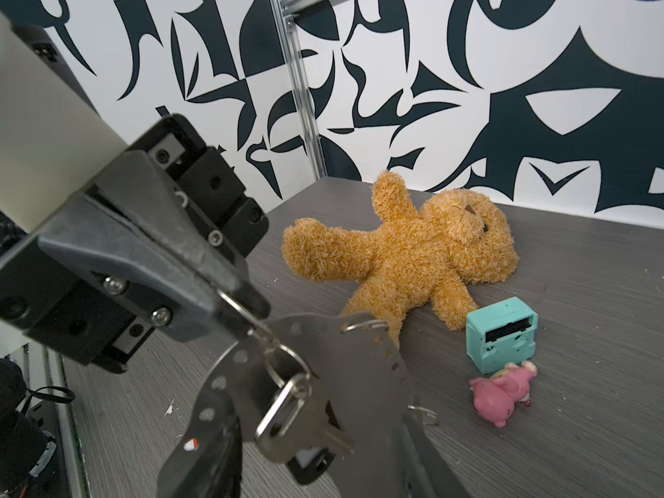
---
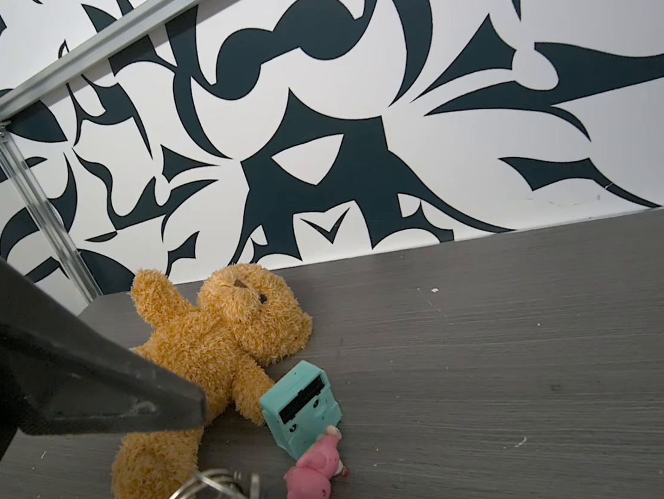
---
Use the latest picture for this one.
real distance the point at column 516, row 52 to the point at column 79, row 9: 62 cm
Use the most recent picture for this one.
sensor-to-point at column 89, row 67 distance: 64 cm
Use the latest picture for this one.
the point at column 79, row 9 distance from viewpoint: 59 cm
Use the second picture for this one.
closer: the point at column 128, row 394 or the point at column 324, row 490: The point at column 128, row 394
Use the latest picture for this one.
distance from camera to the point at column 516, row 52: 54 cm
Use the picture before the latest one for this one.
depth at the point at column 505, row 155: 60 cm
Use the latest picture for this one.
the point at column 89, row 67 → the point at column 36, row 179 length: 29 cm
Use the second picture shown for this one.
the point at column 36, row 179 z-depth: 77 cm
